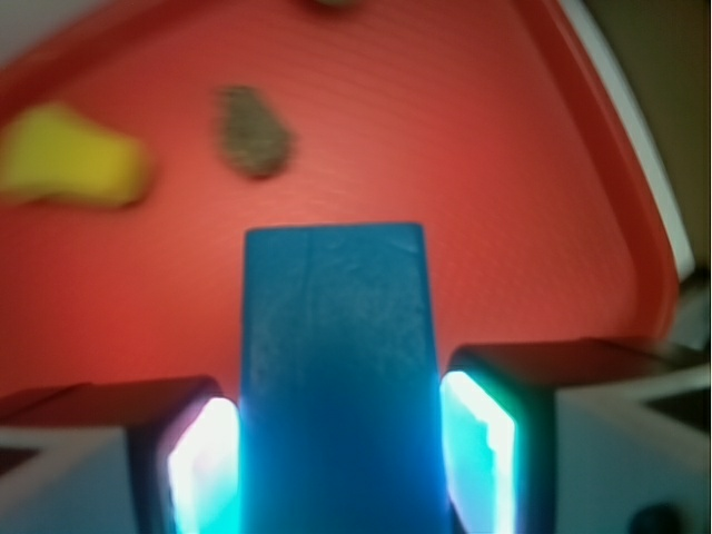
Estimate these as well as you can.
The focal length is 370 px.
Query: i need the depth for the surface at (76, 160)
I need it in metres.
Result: 0.16 metres
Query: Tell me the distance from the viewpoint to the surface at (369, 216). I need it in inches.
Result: 8 inches
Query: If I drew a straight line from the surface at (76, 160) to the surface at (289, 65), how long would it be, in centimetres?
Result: 11 centimetres
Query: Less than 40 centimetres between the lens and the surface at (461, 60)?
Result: Yes
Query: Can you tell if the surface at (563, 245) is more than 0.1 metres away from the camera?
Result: Yes
